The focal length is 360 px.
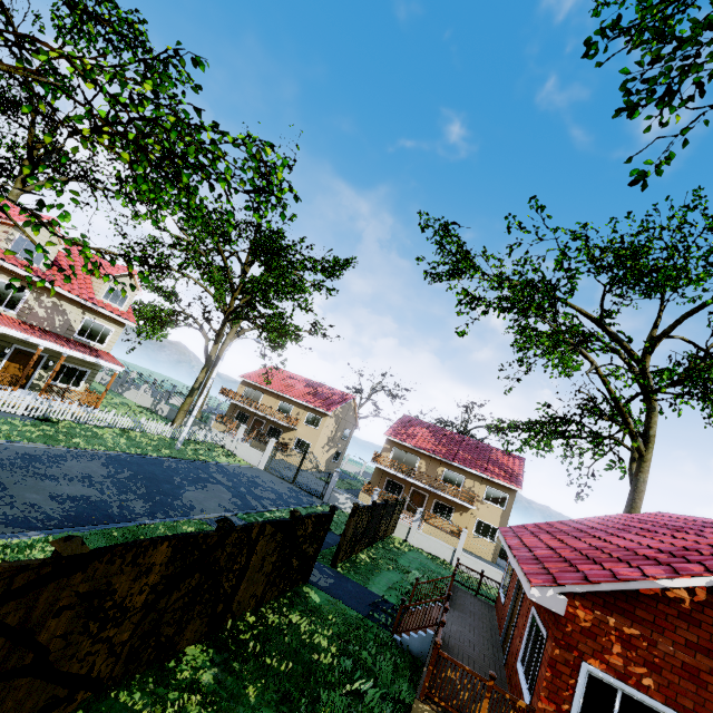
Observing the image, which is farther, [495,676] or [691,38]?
[495,676]

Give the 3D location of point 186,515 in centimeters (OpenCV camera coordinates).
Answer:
(-669, 625, 1404)

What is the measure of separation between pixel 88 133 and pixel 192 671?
8689 millimetres

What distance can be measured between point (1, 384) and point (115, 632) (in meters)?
18.8

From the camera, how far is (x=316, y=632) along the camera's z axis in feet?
30.7

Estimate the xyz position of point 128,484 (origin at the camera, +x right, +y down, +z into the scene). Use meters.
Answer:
(-9.35, 5.23, 14.62)

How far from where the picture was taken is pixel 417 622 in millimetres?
10539

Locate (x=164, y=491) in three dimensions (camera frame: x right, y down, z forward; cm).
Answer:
(-831, 586, 1542)

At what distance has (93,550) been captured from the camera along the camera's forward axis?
4707mm

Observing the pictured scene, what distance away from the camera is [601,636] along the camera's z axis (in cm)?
663

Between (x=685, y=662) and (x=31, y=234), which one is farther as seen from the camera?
(x=31, y=234)

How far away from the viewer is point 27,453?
1347cm

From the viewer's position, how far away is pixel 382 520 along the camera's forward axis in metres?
20.5

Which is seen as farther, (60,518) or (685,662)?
(60,518)

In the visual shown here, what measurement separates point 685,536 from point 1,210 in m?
14.6

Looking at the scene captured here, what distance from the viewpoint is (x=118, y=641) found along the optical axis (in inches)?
215

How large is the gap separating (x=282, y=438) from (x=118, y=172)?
38428 mm

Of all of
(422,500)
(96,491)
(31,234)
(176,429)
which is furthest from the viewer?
(422,500)

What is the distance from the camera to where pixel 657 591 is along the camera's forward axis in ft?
21.7

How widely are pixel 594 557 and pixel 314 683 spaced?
266 inches

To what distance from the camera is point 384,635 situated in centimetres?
1056

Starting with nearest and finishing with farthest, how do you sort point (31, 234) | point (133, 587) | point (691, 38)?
1. point (691, 38)
2. point (133, 587)
3. point (31, 234)

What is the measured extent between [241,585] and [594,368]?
23223mm
